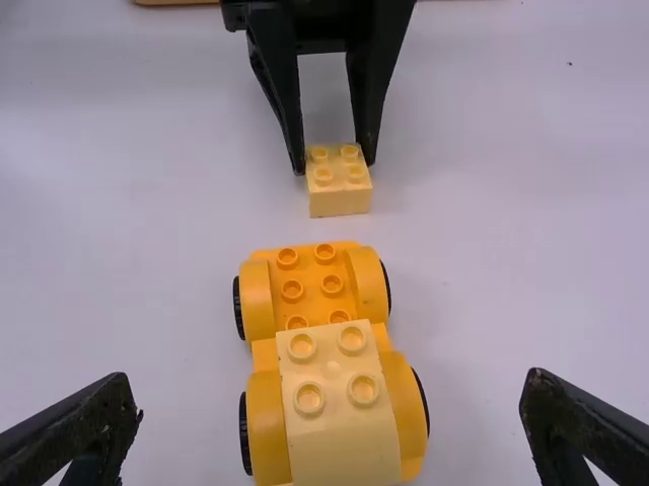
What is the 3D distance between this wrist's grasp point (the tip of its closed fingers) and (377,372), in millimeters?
31

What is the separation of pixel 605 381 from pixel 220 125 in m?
0.250

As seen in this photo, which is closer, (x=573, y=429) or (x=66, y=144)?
(x=573, y=429)

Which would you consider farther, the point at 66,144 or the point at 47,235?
the point at 66,144

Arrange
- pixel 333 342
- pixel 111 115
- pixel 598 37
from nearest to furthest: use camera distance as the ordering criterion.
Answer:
pixel 333 342, pixel 111 115, pixel 598 37

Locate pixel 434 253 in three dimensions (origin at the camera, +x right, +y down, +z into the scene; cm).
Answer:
(5.5, 0.3, 20.1)

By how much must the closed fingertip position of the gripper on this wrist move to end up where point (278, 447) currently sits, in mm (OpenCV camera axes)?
(-14, 23, 19)

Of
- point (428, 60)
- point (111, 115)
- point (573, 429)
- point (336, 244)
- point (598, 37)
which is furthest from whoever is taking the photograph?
point (598, 37)

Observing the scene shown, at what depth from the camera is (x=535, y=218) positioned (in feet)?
0.712

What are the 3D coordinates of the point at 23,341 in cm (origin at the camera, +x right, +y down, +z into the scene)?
(-12.9, 4.0, 16.8)

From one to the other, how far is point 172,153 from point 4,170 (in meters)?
0.096

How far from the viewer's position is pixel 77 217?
211 millimetres

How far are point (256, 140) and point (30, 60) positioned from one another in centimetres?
20.7

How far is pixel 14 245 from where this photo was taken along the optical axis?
7.82 inches

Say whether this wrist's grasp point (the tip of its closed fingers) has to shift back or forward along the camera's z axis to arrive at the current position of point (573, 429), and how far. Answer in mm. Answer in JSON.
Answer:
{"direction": "back", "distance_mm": 20}

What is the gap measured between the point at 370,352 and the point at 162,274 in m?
0.114

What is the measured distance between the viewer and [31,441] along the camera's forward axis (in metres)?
0.064

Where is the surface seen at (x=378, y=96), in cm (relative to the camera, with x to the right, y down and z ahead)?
(2.6, -7.6, 19.9)

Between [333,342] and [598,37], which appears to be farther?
[598,37]

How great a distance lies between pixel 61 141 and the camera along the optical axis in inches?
9.76

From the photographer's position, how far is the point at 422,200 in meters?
0.223

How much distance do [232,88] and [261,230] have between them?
0.448ft

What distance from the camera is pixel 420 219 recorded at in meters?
0.215

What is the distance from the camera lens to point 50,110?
0.267 meters

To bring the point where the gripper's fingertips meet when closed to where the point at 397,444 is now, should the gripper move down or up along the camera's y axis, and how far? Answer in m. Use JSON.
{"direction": "down", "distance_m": 0.022}

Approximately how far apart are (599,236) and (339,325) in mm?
165

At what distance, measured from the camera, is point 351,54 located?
0.224 m
